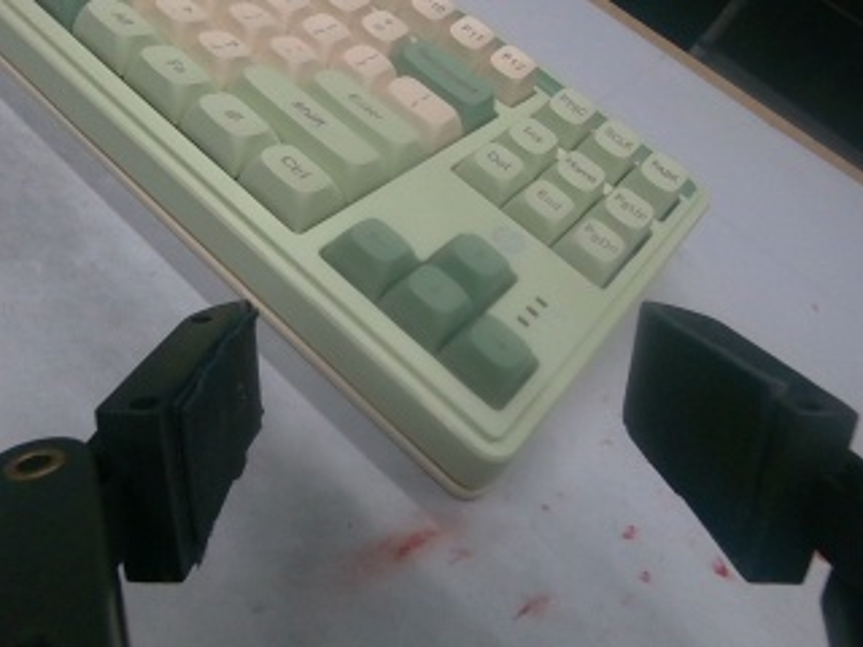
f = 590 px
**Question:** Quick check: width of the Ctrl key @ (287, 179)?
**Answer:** 23 millimeters

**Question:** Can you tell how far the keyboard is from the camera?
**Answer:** 164 millimeters

